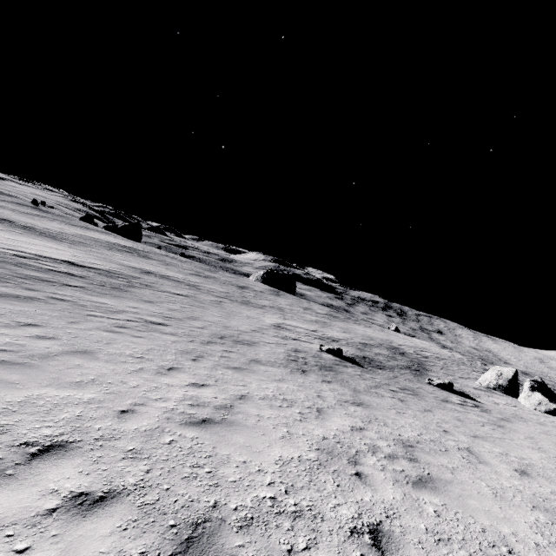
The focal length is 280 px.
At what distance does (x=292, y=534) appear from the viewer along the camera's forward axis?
3.07 m

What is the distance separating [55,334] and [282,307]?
30.9m

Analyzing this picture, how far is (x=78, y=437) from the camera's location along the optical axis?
3.79 meters

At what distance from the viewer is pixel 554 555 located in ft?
12.7

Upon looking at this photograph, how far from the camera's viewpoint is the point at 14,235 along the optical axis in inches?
998

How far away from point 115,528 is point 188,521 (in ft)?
2.25

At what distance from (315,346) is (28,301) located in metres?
14.9

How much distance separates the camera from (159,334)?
1051 cm

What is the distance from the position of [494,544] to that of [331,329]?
87.9 ft

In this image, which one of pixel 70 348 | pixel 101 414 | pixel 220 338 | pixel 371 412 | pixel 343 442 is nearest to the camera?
pixel 101 414

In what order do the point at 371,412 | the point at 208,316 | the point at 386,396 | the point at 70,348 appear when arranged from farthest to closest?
1. the point at 208,316
2. the point at 386,396
3. the point at 371,412
4. the point at 70,348

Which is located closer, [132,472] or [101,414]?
[132,472]

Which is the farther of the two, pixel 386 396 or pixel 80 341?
pixel 386 396

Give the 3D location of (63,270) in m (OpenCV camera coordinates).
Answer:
(-13.13, -0.45, 17.05)

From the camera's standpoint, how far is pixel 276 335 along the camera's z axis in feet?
59.3

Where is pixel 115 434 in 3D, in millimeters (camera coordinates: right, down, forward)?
(-2380, 2292, 4062)

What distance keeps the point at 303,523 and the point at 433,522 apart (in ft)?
6.76

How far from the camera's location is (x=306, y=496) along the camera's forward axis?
3779mm

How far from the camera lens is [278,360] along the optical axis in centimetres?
1202

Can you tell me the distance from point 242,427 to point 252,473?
1.37 meters

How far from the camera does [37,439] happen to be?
140 inches

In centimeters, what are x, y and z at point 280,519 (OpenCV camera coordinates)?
(3, 283, 326)

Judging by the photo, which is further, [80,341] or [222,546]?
[80,341]
